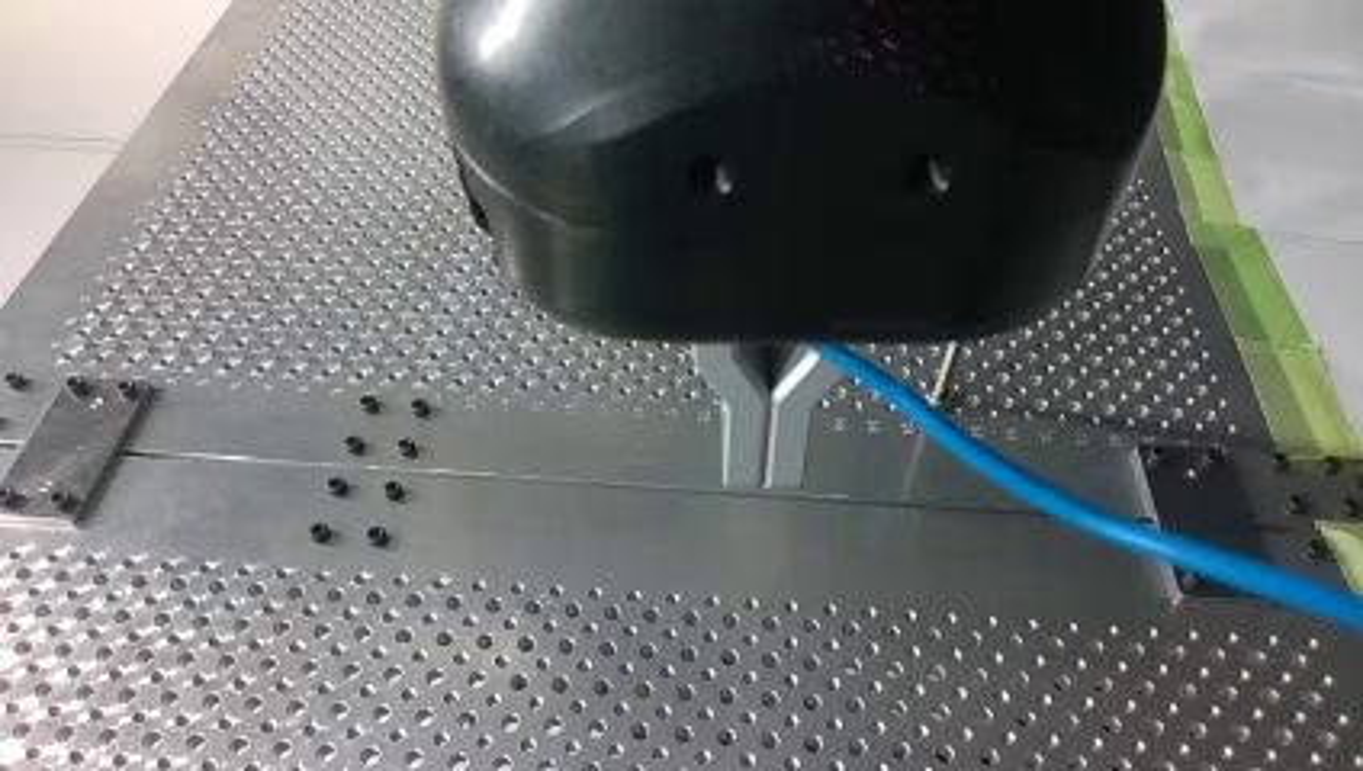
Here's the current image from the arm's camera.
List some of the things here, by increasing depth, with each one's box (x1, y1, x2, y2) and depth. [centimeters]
1. metal bracket plate: [0, 376, 154, 524], 53.4 cm
2. green tape: [1157, 22, 1360, 456], 60.6 cm

